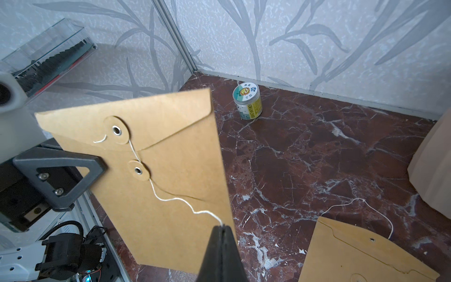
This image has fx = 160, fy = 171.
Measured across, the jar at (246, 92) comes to 79 mm.
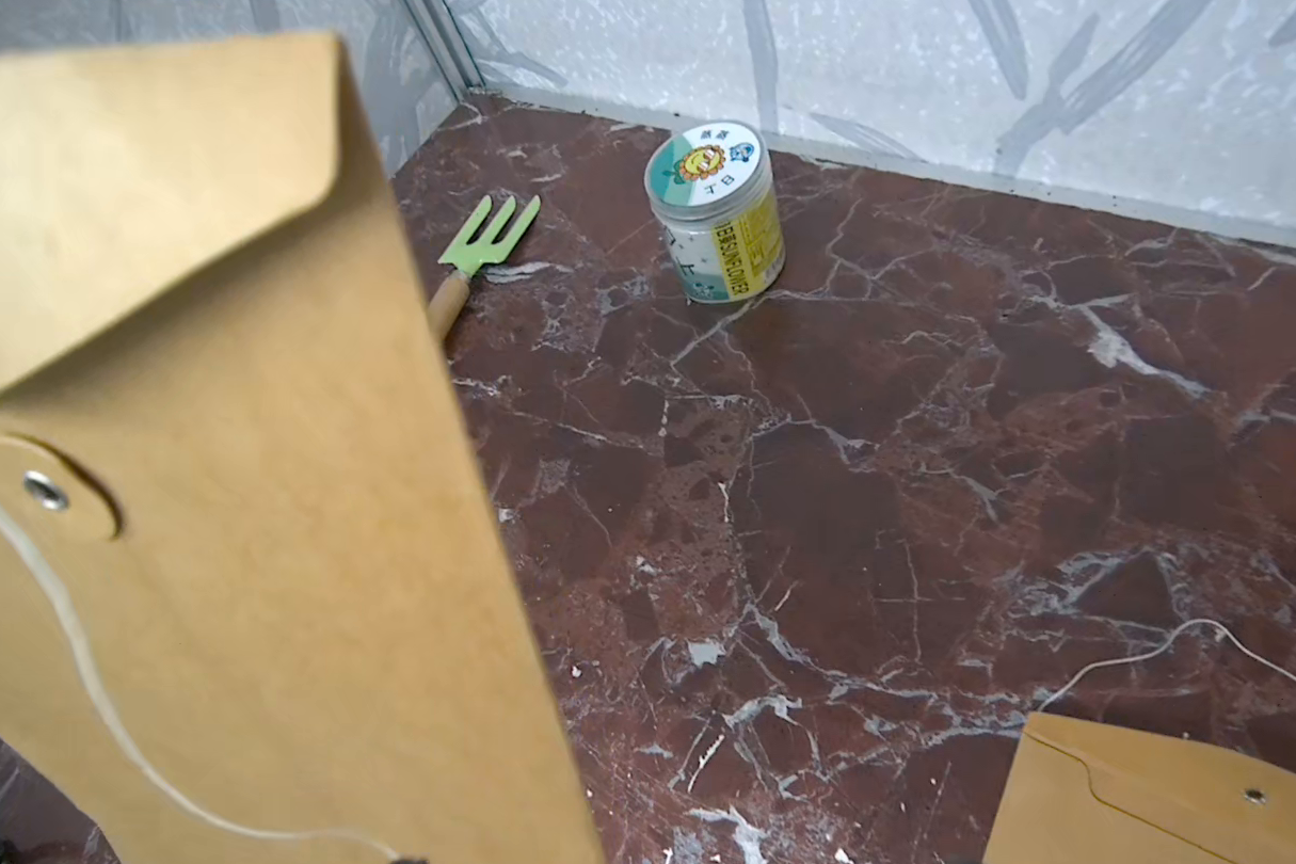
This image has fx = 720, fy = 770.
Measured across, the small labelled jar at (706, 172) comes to 76 mm.
